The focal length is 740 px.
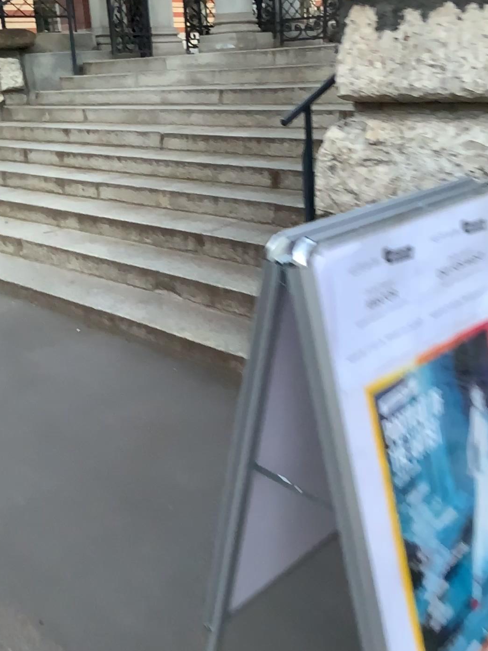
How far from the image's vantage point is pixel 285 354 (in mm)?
1181

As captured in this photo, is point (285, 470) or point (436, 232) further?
point (285, 470)

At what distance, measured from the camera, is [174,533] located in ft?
7.67

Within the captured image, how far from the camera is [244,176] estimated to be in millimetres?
4607

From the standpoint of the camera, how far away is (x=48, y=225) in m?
4.92

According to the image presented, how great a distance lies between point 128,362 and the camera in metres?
3.51

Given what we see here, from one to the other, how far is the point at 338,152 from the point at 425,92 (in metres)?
0.39

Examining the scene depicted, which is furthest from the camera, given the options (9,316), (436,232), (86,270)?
(86,270)

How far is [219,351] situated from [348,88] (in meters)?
1.41

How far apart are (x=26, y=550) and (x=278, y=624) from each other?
0.81 m

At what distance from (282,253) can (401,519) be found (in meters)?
0.53

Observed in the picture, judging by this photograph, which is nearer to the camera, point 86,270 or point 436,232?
point 436,232

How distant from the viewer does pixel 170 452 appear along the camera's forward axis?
277 cm

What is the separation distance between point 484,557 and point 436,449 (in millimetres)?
338

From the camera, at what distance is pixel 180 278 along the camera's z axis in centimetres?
397

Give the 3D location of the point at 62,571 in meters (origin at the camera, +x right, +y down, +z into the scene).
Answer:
(-0.52, 0.70, 2.19)

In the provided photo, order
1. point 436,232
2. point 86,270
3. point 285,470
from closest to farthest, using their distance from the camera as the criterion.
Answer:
1. point 436,232
2. point 285,470
3. point 86,270

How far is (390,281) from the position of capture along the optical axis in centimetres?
119

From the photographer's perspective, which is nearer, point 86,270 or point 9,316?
point 9,316

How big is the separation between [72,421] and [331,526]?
5.23 feet

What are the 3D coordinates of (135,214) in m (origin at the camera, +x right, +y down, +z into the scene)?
(-0.69, -0.70, 4.68)

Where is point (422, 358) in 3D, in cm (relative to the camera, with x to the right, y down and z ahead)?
(29, 5, 122)

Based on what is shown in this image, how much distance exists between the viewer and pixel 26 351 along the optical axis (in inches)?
145
